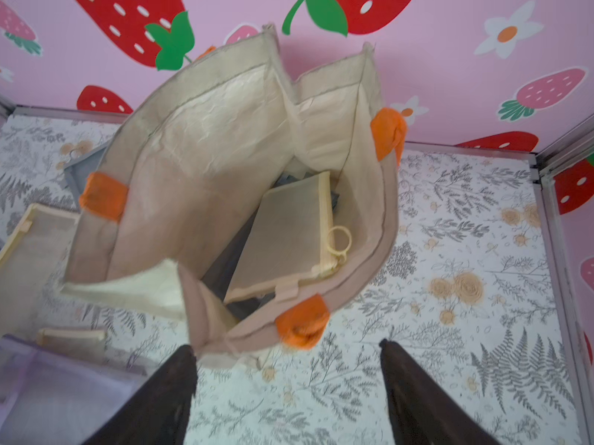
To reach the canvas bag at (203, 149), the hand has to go left.
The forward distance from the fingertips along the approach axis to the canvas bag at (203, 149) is twenty-eight centimetres.
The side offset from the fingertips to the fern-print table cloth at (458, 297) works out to twenty-six centimetres to the right.
